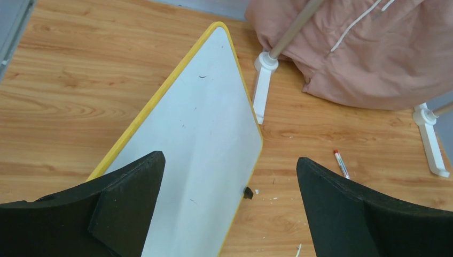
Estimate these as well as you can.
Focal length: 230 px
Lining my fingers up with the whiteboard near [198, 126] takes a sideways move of 3.9 cm left.
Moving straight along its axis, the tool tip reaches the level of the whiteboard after 9.8 cm.
